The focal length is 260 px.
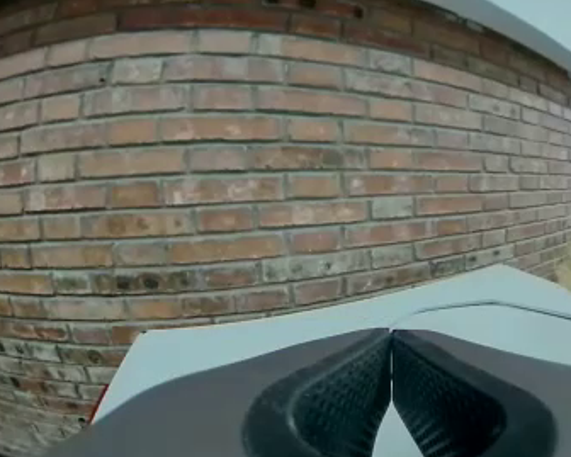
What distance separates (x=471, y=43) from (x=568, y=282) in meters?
0.722

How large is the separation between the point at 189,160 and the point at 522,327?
0.654 meters

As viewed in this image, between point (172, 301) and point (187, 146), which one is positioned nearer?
point (187, 146)

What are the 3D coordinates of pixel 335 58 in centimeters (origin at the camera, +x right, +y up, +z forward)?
(8.3, 36.1, 47.8)

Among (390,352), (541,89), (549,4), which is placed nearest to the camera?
(390,352)

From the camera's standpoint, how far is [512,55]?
0.480m

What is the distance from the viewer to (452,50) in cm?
47.8

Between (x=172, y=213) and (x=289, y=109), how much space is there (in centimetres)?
30.2

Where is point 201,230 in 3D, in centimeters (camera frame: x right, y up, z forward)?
(-16.5, -0.4, 53.1)

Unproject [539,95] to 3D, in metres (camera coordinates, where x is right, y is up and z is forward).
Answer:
(0.826, 0.464, 0.511)

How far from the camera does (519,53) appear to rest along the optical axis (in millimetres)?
477

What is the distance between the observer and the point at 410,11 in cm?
45.3

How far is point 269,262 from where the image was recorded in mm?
553

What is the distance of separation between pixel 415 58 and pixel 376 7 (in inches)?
6.19

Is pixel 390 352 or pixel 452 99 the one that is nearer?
pixel 390 352

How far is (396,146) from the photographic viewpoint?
52.4 cm

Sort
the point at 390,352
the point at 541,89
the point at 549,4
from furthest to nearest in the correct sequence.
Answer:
1. the point at 541,89
2. the point at 549,4
3. the point at 390,352

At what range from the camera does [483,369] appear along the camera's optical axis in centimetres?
5.8

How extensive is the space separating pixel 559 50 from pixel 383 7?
2.015 ft

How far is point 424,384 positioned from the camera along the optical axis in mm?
76

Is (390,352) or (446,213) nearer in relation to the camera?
(390,352)

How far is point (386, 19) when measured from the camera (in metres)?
0.459

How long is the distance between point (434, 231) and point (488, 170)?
259 millimetres
